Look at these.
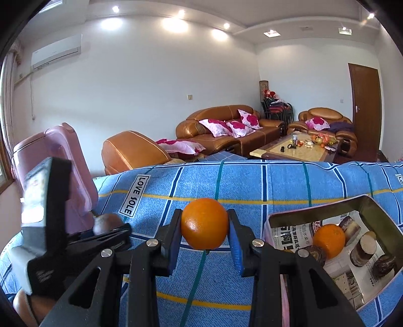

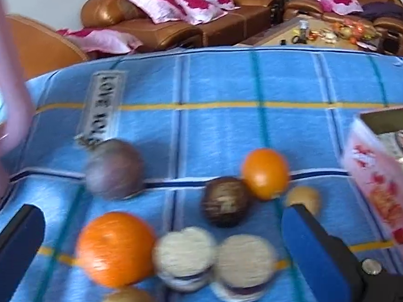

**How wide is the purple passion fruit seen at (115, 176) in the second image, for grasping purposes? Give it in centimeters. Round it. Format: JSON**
{"value_cm": 4}

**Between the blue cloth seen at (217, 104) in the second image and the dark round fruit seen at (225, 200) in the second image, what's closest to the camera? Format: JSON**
{"value": "dark round fruit"}

